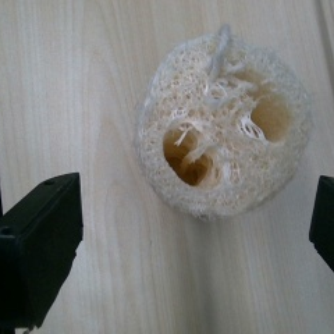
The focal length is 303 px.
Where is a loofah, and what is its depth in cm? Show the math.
Position in the image: (224, 153)
Edge pixels: (174, 206), (267, 50)
Size in pixels = sqrt((267 - 174)^2 + (206 - 50)^2) = 182 px
Actual size: about 6.3 cm
Depth = focal length * actual size / size in pixels = 303 * 6.3 / 182 = 10.5 cm
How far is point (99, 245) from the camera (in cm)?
17.6
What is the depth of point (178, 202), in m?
0.103
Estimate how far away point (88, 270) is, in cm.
17.5
